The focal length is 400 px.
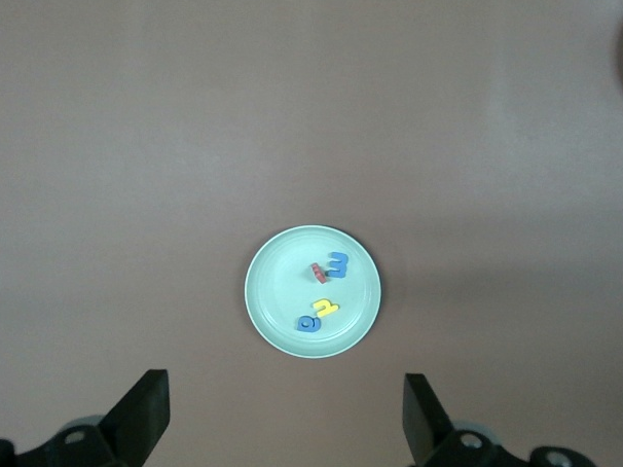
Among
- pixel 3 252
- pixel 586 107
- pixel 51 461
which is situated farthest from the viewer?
pixel 3 252

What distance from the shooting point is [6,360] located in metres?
0.635

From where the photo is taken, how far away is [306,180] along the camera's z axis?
594mm

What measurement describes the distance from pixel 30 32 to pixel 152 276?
1.301 feet

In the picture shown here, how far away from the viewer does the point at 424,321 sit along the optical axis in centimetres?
60.9

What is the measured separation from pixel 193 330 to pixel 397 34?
53.6cm

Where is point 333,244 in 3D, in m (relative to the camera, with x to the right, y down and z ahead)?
(0.033, 0.016, 0.595)

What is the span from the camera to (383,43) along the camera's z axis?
0.573 meters

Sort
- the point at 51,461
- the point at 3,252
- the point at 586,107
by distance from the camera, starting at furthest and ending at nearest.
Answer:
1. the point at 3,252
2. the point at 586,107
3. the point at 51,461

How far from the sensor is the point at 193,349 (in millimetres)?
624

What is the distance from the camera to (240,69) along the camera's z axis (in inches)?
22.91

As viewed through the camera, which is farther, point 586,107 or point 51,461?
point 586,107

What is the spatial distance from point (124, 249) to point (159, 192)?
0.104 m

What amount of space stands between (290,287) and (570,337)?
438 mm

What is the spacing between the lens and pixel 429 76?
1.887 ft

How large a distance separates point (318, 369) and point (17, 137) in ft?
1.899

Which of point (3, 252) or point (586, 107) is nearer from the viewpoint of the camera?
point (586, 107)

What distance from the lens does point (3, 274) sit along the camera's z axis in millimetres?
621

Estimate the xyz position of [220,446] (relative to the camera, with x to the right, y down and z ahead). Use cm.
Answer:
(-14.9, 34.8, 64.0)

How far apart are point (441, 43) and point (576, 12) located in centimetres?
19.1

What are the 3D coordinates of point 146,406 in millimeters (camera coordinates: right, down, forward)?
(-54, 56, 128)

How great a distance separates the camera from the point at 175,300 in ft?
2.027

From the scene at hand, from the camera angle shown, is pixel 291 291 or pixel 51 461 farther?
pixel 291 291
